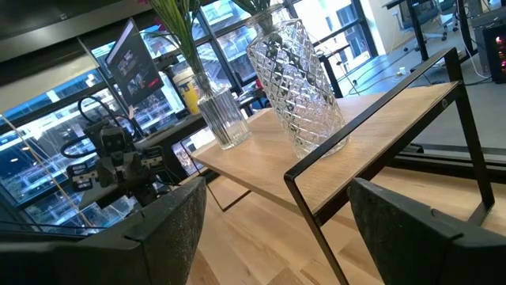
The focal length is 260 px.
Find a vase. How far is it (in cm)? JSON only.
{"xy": [281, 55], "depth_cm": 22.2}
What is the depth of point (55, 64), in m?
2.934
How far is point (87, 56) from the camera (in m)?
3.045
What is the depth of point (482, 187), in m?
0.275
